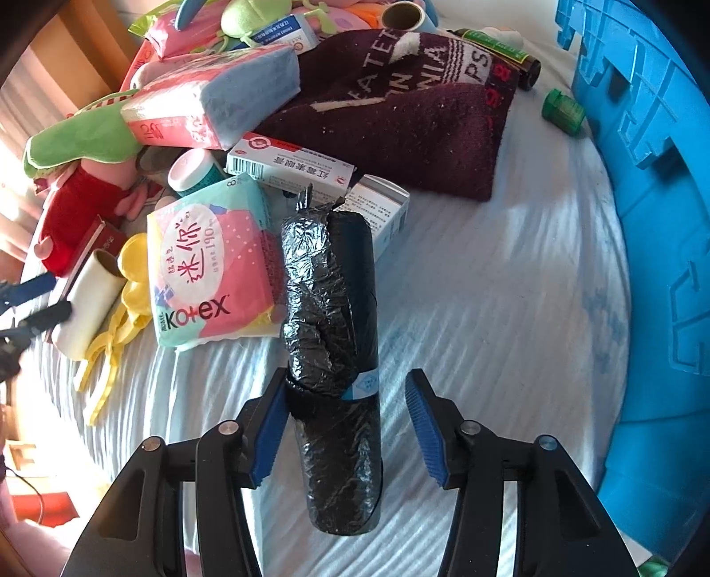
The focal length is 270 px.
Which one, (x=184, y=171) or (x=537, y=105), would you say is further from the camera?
(x=537, y=105)

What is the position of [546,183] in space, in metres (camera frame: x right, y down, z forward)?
(0.161, -0.098, 0.166)

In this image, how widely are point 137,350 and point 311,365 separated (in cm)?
17.1

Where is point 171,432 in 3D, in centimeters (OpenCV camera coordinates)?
(-12.5, 9.1, 14.7)

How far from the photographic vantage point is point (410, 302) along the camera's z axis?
155mm

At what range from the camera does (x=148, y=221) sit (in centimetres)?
13.1

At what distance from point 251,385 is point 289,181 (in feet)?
0.400

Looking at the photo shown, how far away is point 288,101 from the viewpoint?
0.162m

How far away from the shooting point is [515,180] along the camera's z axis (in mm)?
170

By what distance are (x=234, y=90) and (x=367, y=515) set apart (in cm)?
23.3

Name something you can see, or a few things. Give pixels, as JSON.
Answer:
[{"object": "blue crate", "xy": [657, 200]}]

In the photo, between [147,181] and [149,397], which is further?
[147,181]

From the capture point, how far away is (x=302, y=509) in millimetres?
126

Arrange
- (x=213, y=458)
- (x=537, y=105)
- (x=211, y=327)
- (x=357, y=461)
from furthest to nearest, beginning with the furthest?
(x=537, y=105), (x=211, y=327), (x=357, y=461), (x=213, y=458)

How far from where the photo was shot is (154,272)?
0.127m

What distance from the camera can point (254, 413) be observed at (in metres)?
0.084

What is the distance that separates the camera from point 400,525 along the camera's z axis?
0.383 feet

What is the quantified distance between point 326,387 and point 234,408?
0.278 feet
